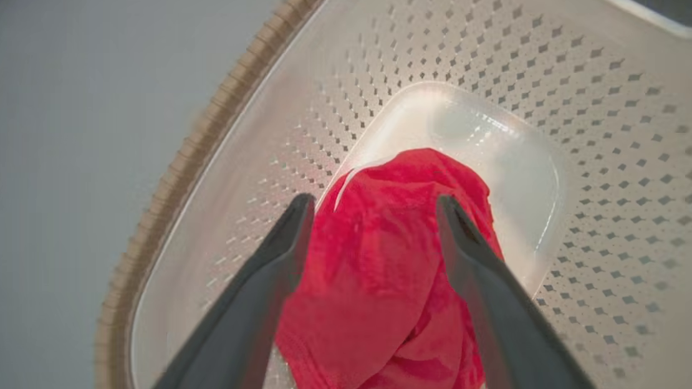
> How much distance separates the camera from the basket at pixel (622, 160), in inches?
7.8 inches.
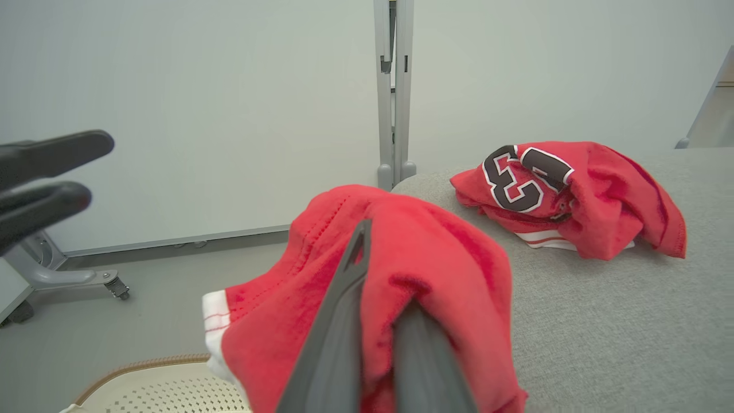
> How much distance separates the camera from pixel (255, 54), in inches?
23.5 inches.
